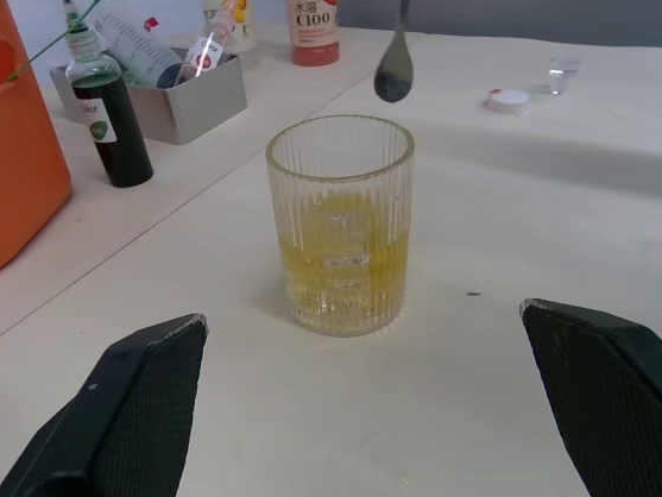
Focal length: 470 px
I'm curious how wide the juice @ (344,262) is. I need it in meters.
It's about 0.062 m across.
